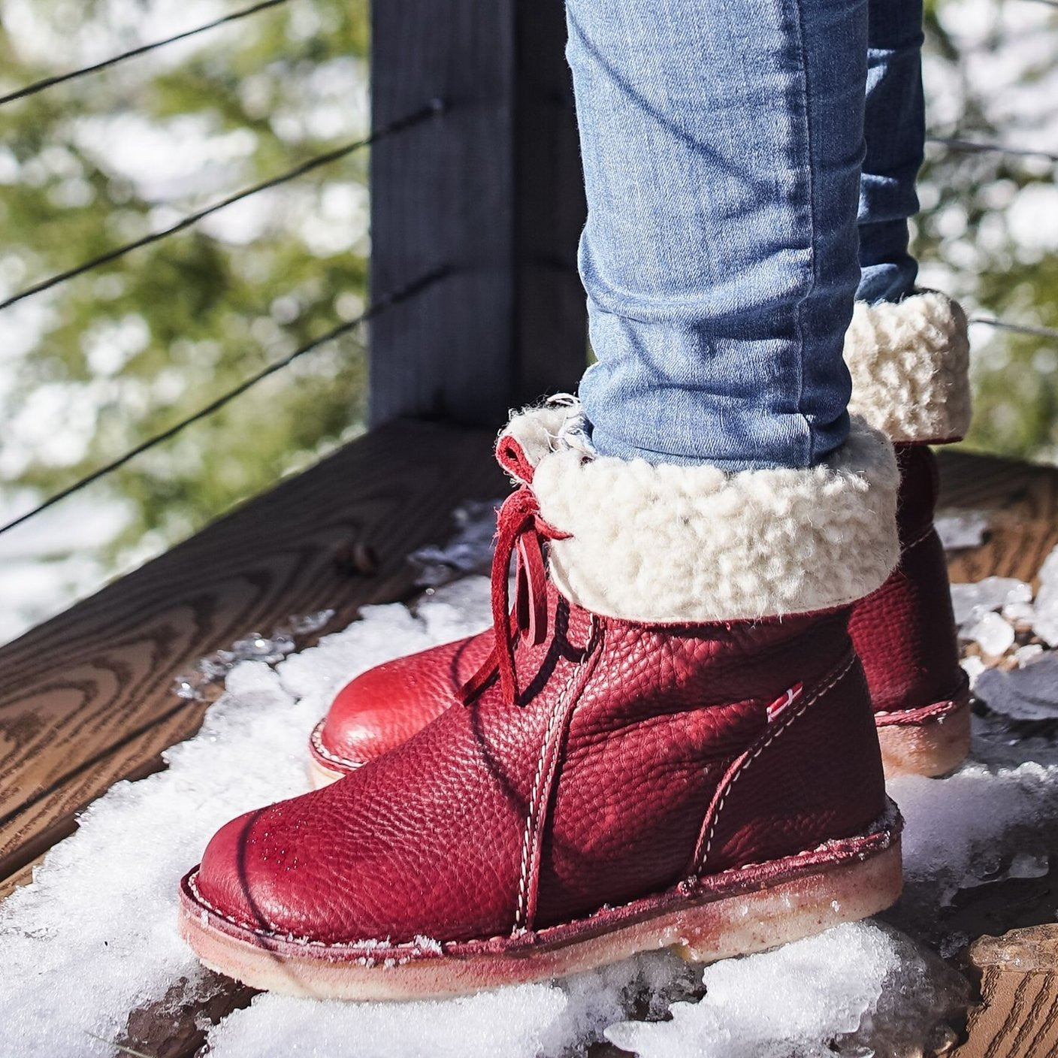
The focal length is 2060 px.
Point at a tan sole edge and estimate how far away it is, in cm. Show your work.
Position in the image: (587, 952)
Edge pixels: (212, 968), (899, 894)
Size in the image = √((899 − 212)² + (968 − 894)²) = 691 px
True size ≈ 26.4 cm
Depth = focal length × true size / size in the image = 2060 × 26.4 / 691 = 78.7 cm
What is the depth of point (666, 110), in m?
0.70
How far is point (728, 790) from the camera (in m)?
0.78
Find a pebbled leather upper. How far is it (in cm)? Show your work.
Position in the image: (569, 786)
Edge pixels: (204, 897), (866, 696)
Size in the image = √((866 − 204)² + (897 − 696)²) = 692 px
True size ≈ 25.9 cm
Depth = focal length × true size / size in the image = 2060 × 25.9 / 692 = 77.1 cm
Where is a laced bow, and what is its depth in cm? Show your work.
Position in the image: (527, 590)
Edge pixels: (503, 698), (531, 489)
Size in the image = √((531 − 503)² + (698 − 489)²) = 211 px
True size ≈ 8.0 cm
Depth = focal length × true size / size in the image = 2060 × 8.0 / 211 = 78.1 cm
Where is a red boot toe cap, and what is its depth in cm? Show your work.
Position in the image: (394, 702)
Edge pixels: (315, 756), (491, 637)
Size in the image = √((491 − 315)² + (756 − 637)²) = 212 px
True size ≈ 9.1 cm
Depth = focal length × true size / size in the image = 2060 × 9.1 / 212 = 88.4 cm
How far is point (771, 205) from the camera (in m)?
0.70
